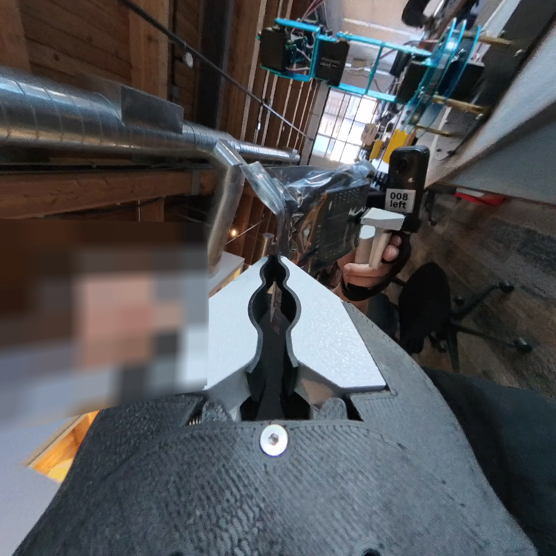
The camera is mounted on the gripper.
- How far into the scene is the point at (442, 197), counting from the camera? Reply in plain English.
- Somewhere near 9.0 feet.
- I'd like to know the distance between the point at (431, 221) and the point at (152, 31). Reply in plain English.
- Roughly 10.8 feet in a straight line.
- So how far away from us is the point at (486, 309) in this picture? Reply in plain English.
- I'd estimate 5.1 feet.
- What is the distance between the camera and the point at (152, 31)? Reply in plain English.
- 6.8 feet, roughly.
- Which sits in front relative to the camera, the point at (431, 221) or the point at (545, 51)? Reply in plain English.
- The point at (545, 51) is closer.
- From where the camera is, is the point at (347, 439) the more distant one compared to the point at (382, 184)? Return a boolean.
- false
